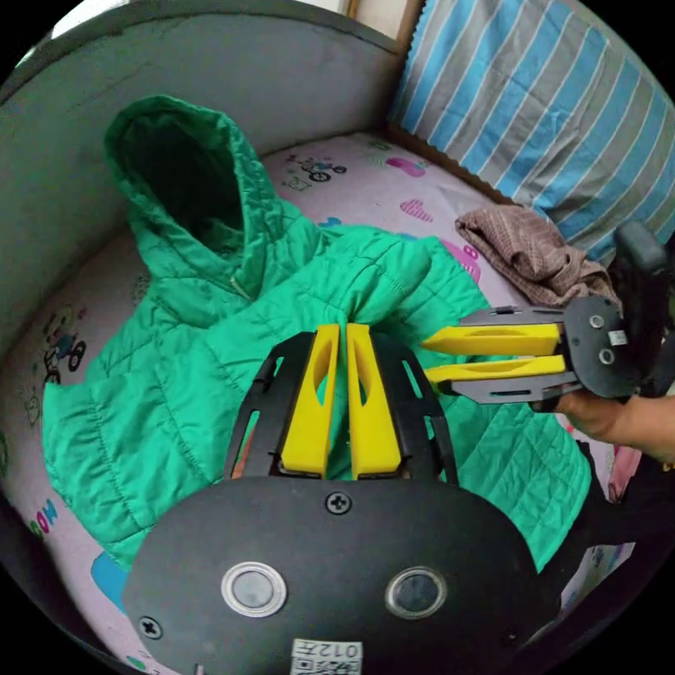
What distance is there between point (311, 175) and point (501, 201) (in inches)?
24.41

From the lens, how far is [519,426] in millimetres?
226

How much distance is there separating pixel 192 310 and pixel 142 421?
0.122 meters

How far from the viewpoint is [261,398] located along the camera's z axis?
0.080m

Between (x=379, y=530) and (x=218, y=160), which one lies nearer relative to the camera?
(x=379, y=530)

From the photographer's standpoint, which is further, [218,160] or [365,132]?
[365,132]

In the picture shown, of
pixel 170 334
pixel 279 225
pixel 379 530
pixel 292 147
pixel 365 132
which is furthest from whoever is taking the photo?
pixel 365 132

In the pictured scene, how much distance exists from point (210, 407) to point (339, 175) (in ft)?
1.783

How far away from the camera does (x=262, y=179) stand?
23.6 cm

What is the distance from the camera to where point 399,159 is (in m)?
0.583

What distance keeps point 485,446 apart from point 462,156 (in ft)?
2.704

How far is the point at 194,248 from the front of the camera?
0.218m

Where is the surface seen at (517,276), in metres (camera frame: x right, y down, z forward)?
(0.366, -0.120, 0.370)

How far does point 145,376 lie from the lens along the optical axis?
0.171m

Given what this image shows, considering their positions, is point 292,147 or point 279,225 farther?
point 292,147

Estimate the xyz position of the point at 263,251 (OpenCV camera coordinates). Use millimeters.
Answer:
(-81, -95, 234)

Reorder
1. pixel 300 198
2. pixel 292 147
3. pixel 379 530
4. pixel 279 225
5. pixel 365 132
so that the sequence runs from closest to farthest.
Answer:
pixel 379 530
pixel 279 225
pixel 300 198
pixel 292 147
pixel 365 132

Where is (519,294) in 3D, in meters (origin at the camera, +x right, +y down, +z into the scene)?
(0.388, -0.088, 0.392)

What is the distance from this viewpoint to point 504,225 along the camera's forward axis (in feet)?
1.123

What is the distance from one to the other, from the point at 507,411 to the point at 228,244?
42.3 cm

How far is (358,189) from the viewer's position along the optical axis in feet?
1.458

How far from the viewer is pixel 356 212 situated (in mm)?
399

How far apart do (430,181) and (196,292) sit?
2.209 feet
